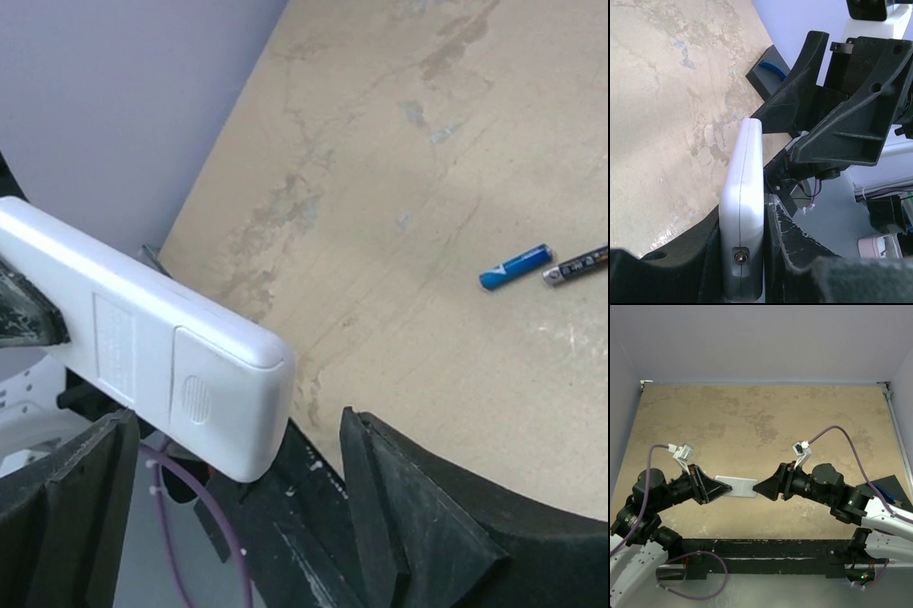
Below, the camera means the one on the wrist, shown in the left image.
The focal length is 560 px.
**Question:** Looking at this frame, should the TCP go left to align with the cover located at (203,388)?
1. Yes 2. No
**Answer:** 1

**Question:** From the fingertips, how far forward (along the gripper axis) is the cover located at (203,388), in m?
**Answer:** 0.015 meters

